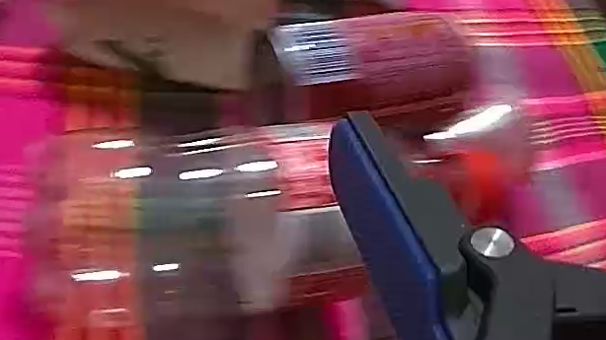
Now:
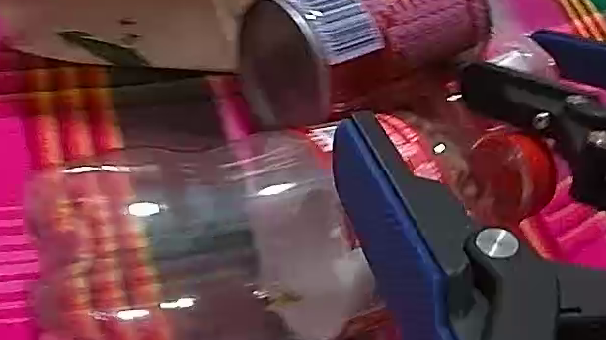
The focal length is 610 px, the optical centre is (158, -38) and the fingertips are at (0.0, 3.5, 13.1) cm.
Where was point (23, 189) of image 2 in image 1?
[46, 157]
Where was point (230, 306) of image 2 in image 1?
[198, 278]
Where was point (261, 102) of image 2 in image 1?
[263, 119]
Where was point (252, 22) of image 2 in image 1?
[262, 50]
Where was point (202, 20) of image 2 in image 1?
[219, 44]
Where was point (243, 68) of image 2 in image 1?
[253, 89]
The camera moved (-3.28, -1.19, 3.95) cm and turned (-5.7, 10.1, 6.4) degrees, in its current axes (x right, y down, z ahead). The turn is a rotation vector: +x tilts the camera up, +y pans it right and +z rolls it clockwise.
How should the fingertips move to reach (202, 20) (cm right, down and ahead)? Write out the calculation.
Same point in image 1: (219, 44)
Lens distortion: small
With the camera's turn undone = (219, 44) rotated by (5.7, -10.1, -6.4) degrees = (117, -19)
Disparity in x = 117 - 202 = -85 px
Pixels from centre = 117 - 158 = -41 px
Depth = (focal length · move right - pixels from centre · move ahead) / disparity = (610 · (-3.28) - (-41) · 3.95) / (-85) = (-2000.8 - (-161.95)) / (-85) = -1838.85 / (-85) = 21.6 cm
Right of the camera = (x - centre x) · depth / focal length = (202 - 158) · 21.6 / 610 = 1.6 cm
Down from the camera = (y - centre y) · depth / focal length = (20 - (-38)) · 21.6 / 610 = 2.1 cm
From the fingertips = (right, down, depth) - fingertips = (1.6, 2.1, 21.6) - (0.0, 3.5, 13.1) = (1.6, -1.4, 8.5) cm
Between the fingers? no
